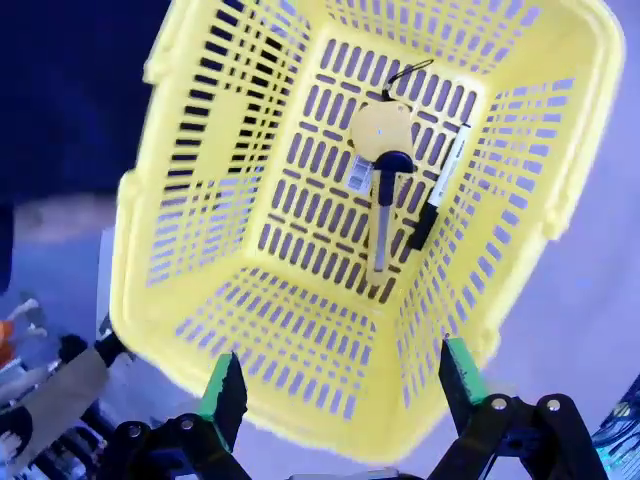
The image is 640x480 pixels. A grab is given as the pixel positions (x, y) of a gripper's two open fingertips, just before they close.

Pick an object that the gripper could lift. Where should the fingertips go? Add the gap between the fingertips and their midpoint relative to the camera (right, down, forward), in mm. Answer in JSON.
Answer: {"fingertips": [[360, 193], [404, 191]], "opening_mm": 45, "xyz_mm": [66, -51, 361]}

